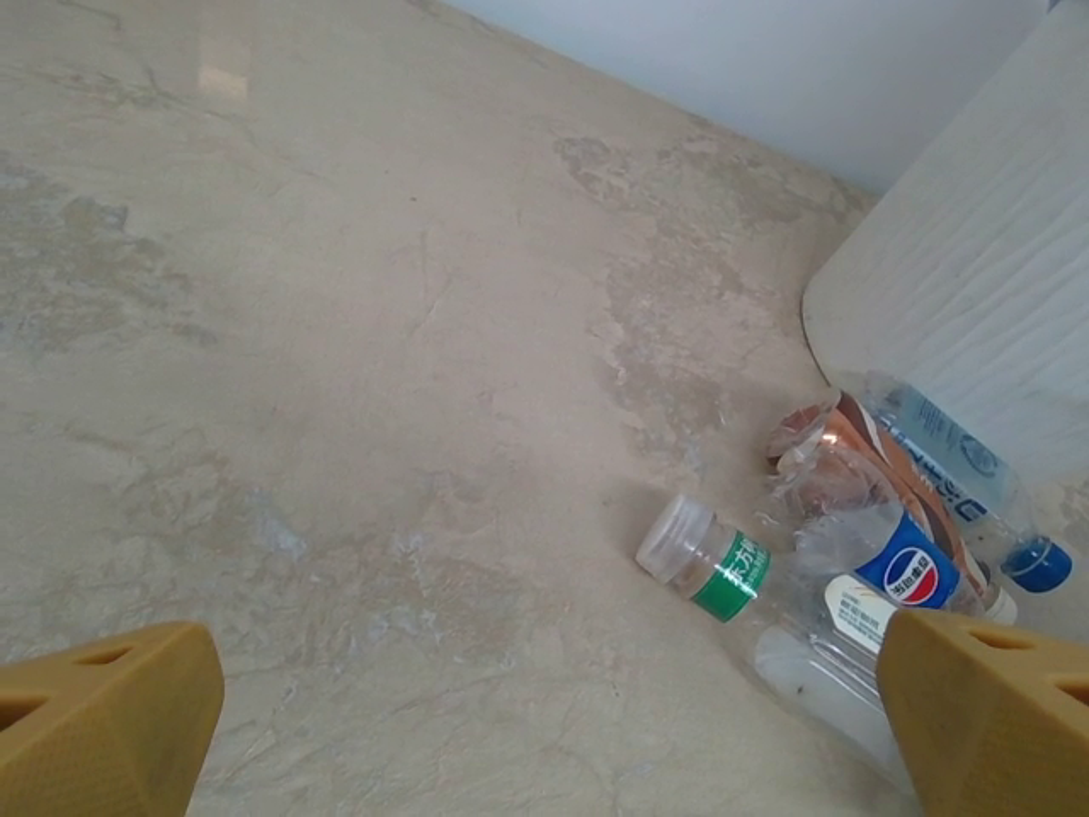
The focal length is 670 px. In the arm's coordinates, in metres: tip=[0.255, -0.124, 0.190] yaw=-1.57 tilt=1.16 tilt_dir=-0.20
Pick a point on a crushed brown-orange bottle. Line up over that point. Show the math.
Crushed brown-orange bottle: pixel (841, 460)
Spot straight below the gripper: (321, 800)
Error right in the picture ~ 0.222 m
Error up in the picture ~ 0.160 m
Picture right, in the arm's axes = (cos(yaw), sin(yaw)) = (cos(-1.57), sin(-1.57)) = (0.001, -1.000)
Picture up, in the arm's axes = (-sin(yaw), cos(yaw)) = (1.000, 0.001)
Move = error right * picture right + error up * picture up = 0.222 * (0.001, -1.000) + 0.160 * (1.000, 0.001) = (0.160, -0.222) m
Goal = tip + move = (0.255, -0.124) + (0.160, -0.222) = (0.415, -0.346) m
Distance to move = sqrt(0.160**2 + (-0.222)**2) = 0.274 m
Lined up before moving (within 0.02 m)? 0.274 >= 0.02, so no
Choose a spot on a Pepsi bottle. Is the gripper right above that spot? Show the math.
Pepsi bottle: pixel (902, 572)
Spot straight below the gripper: (321, 800)
Error right in the picture ~ 0.234 m
Error up in the picture ~ 0.099 m
Picture right, in the arm's axes = (cos(yaw), sin(yaw)) = (cos(-1.57), sin(-1.57)) = (0.001, -1.000)
Picture up, in the arm's axes = (-sin(yaw), cos(yaw)) = (1.000, 0.001)
Move = error right * picture right + error up * picture up = 0.234 * (0.001, -1.000) + 0.099 * (1.000, 0.001) = (0.099, -0.234) m
Goal = tip + move = (0.255, -0.124) + (0.099, -0.234) = (0.354, -0.358) m
Distance to move = sqrt(0.099**2 + (-0.234)**2) = 0.254 m
Lined up (within 0.02 m)? 0.254 >= 0.02, so no
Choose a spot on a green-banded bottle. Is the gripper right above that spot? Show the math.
Green-banded bottle: pixel (722, 572)
Spot straight below the gripper: (321, 800)
Error right in the picture ~ 0.147 m
Error up in the picture ~ 0.092 m
Picture right, in the arm's axes = (cos(yaw), sin(yaw)) = (cos(-1.57), sin(-1.57)) = (0.001, -1.000)
Picture up, in the arm's axes = (-sin(yaw), cos(yaw)) = (1.000, 0.001)
Move = error right * picture right + error up * picture up = 0.147 * (0.001, -1.000) + 0.092 * (1.000, 0.001) = (0.092, -0.147) m
Goal = tip + move = (0.255, -0.124) + (0.092, -0.147) = (0.347, -0.271) m
Distance to move = sqrt(0.092**2 + (-0.147)**2) = 0.173 m
Lined up (within 0.02 m)? 0.173 >= 0.02, so no
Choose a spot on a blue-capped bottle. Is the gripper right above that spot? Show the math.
Blue-capped bottle: pixel (962, 470)
Spot straight below the gripper: (321, 800)
Error right in the picture ~ 0.318 m
Error up in the picture ~ 0.178 m
Picture right, in the arm's axes = (cos(yaw), sin(yaw)) = (cos(-1.57), sin(-1.57)) = (0.001, -1.000)
Picture up, in the arm's axes = (-sin(yaw), cos(yaw)) = (1.000, 0.001)
Move = error right * picture right + error up * picture up = 0.318 * (0.001, -1.000) + 0.178 * (1.000, 0.001) = (0.178, -0.318) m
Goal = tip + move = (0.255, -0.124) + (0.178, -0.318) = (0.433, -0.442) m
Distance to move = sqrt(0.178**2 + (-0.318)**2) = 0.364 m
Lined up (within 0.02 m)? 0.364 >= 0.02, so no
